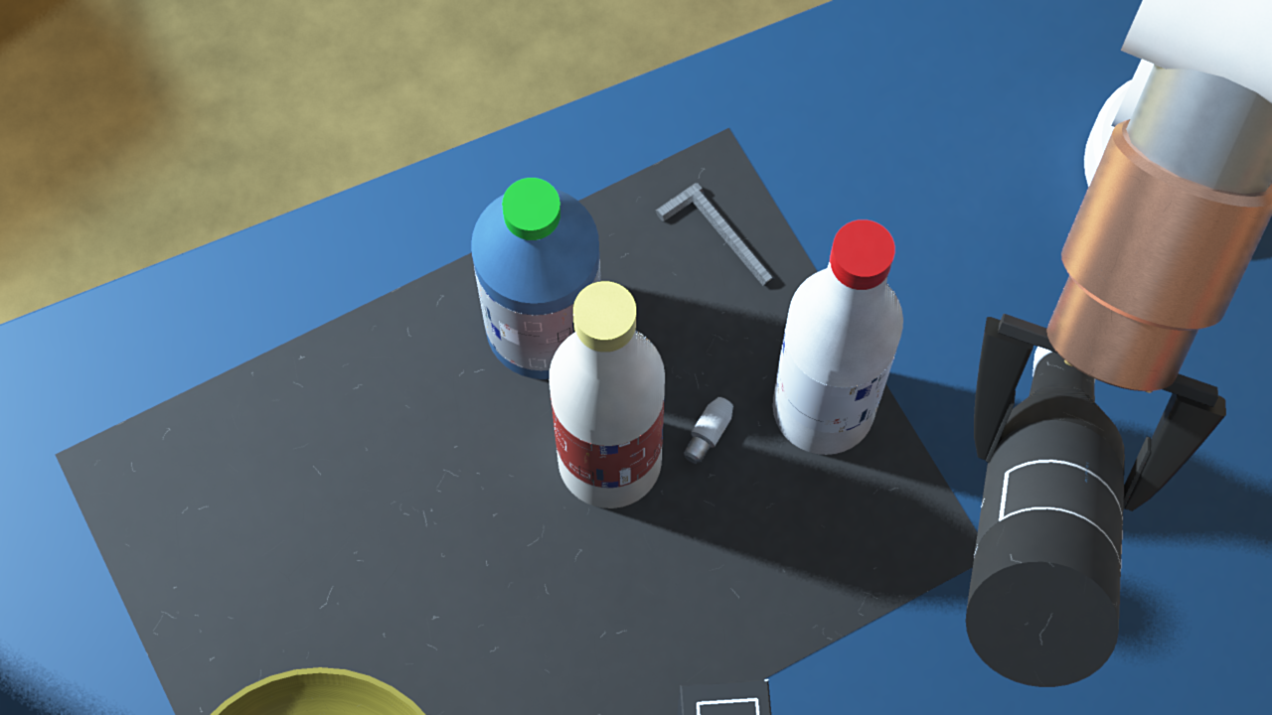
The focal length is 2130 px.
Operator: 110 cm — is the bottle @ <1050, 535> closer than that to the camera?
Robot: yes
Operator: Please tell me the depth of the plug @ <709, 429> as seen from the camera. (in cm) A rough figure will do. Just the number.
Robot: 122
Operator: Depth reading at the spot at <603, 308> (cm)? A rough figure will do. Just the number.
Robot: 102
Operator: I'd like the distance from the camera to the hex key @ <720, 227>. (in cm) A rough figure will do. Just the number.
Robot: 128
